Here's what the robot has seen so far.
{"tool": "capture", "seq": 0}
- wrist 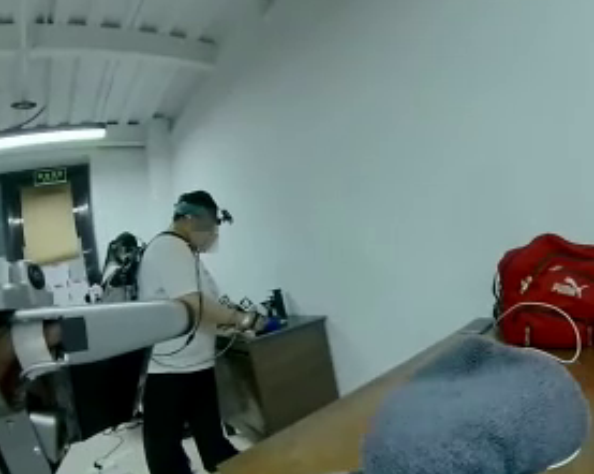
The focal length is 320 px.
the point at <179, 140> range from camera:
3.6m
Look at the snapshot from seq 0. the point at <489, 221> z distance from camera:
1.0m
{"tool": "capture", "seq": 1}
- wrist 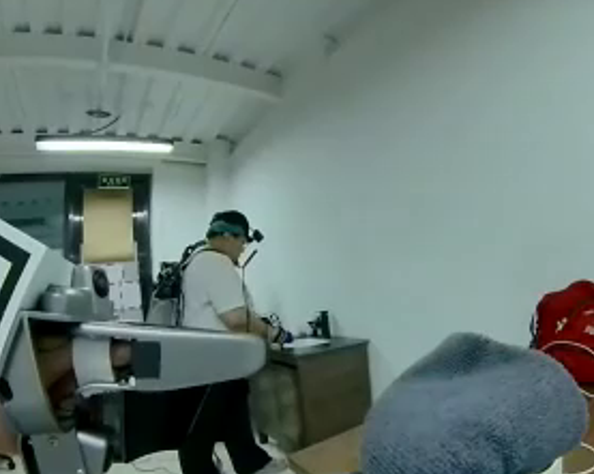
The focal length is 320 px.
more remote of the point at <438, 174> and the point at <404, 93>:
the point at <404, 93>
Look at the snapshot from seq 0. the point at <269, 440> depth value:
0.5m
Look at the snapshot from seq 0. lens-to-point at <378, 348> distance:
1.5m
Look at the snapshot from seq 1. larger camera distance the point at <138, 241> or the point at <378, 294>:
the point at <138, 241>
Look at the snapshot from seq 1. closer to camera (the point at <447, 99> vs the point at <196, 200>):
the point at <447, 99>
